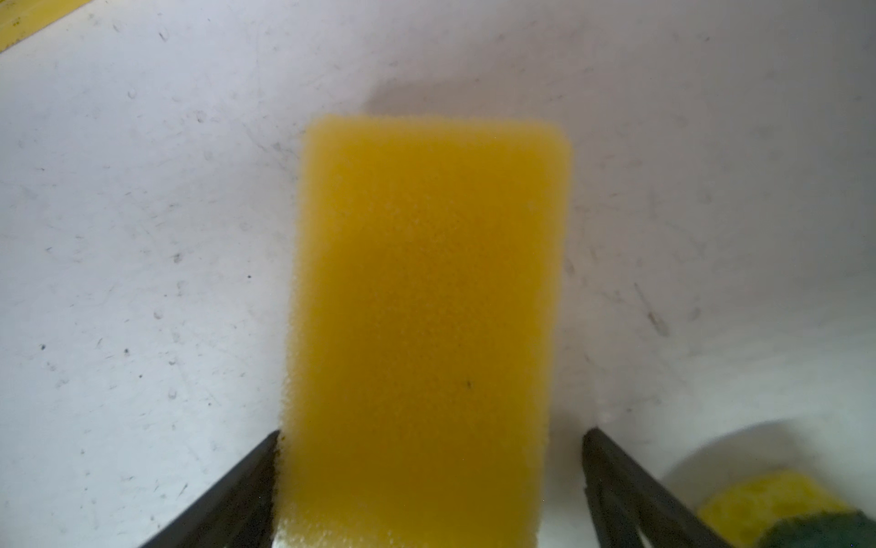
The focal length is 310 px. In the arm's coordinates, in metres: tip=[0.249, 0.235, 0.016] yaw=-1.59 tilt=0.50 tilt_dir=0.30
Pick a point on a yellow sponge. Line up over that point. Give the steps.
Yellow sponge: at (780, 495)
Spot straight below the gripper: (433, 445)
Gap right in the image: about 0.095 m
Gap up in the image: about -0.007 m
Image right, in the arm's axes = (cos(yaw), sin(yaw)) = (cos(-1.59), sin(-1.59)) = (-0.019, -1.000)
Image up, in the arm's axes = (-sin(yaw), cos(yaw)) = (1.000, -0.019)
Move = gap right * image right + gap up * image up = 0.095 * (-0.019, -1.000) + (-0.007) * (1.000, -0.019) = (-0.009, -0.095) m
Goal = tip + move = (0.249, 0.235) + (-0.009, -0.095) = (0.240, 0.140) m
Length of the move = sqrt((-0.009)^2 + (-0.095)^2) = 0.095 m
Lined up already (within 0.02 m)? 0.095 >= 0.02, so no
